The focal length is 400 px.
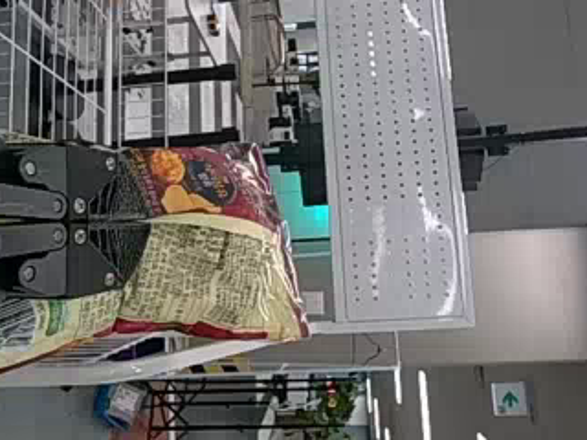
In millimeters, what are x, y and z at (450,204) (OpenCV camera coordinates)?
(225, -22, 578)

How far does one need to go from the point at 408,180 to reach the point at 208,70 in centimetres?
152.5

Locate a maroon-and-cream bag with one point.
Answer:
(210, 263)

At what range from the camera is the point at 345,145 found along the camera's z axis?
0.595 m

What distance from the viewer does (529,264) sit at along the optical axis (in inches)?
83.33

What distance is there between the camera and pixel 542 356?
2.065 m

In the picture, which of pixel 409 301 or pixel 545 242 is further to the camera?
pixel 545 242

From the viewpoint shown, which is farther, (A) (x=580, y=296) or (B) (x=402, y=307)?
(A) (x=580, y=296)

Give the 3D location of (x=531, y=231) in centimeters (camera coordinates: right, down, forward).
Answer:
(126.3, 6.3, 214.2)

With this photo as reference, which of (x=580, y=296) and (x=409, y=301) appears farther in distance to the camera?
(x=580, y=296)

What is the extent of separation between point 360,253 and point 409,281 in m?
0.078

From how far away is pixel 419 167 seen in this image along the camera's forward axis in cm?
58.7

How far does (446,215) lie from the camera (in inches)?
22.67

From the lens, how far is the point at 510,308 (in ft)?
6.884

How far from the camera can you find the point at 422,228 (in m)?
0.573

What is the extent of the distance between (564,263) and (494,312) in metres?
0.447

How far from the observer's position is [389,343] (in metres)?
2.021

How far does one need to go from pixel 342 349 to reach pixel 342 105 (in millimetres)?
1762
